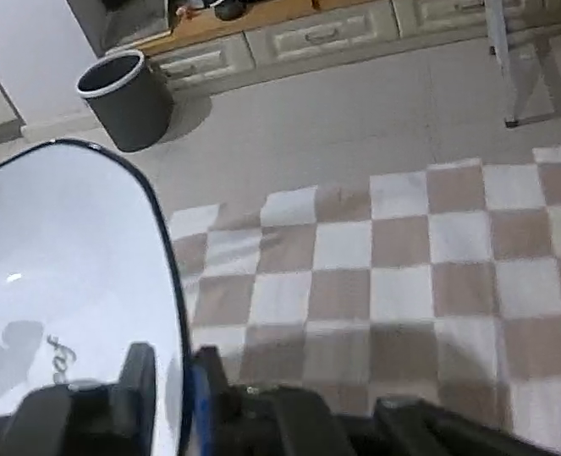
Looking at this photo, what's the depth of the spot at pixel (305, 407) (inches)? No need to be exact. 4
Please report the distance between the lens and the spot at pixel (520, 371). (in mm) 334
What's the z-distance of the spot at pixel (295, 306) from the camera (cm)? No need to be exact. 42
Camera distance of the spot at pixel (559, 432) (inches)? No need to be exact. 12
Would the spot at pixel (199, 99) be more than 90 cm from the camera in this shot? Yep
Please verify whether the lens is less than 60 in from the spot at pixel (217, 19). Nope
